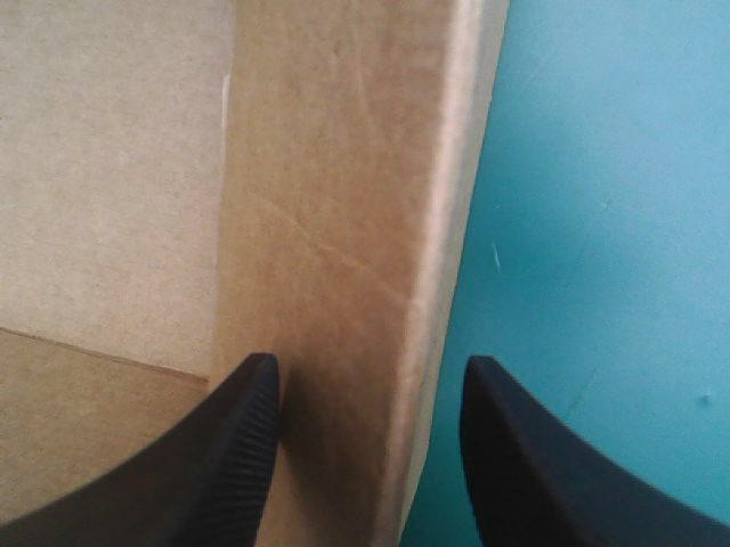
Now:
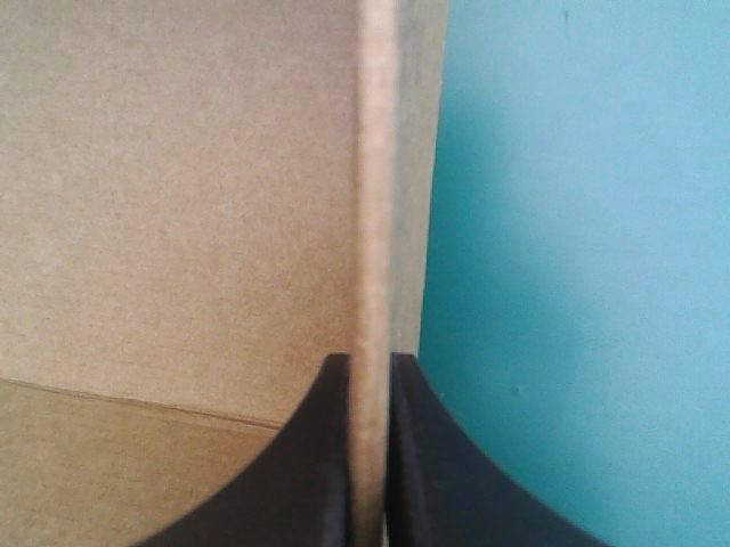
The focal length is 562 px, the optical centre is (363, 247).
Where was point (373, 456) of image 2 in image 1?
moved
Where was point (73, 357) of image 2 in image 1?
out of view
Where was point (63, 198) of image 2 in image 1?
out of view
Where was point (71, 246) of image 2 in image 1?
out of view
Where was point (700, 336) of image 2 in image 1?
out of view
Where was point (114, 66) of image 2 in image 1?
out of view
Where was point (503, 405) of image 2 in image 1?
[670, 414]
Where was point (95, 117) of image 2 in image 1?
out of view
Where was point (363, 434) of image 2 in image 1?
moved
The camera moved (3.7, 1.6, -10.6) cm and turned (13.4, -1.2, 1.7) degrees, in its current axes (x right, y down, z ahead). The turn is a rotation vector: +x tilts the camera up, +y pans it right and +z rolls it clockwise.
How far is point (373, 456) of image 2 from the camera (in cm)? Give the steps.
Same point in image 1: it moved, so can't triangulate
Depth by eye ≈ 9.4 cm
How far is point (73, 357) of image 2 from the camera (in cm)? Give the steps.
Same point in image 1: out of view, so can't triangulate
Depth by eye ≈ 20.6 cm
